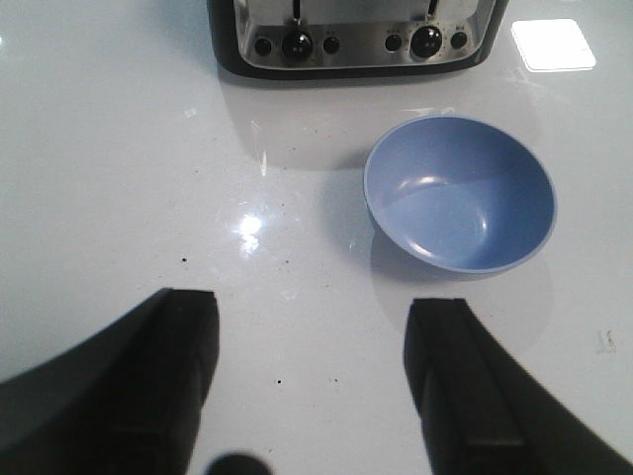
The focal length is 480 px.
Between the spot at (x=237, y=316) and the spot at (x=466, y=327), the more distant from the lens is the spot at (x=237, y=316).
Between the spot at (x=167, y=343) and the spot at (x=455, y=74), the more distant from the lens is the spot at (x=455, y=74).
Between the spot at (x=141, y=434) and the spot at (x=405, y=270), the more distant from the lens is the spot at (x=405, y=270).
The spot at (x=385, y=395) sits 324 mm from the camera.
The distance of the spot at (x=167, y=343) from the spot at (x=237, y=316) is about 261 mm.
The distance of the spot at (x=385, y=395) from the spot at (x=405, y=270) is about 94 mm.
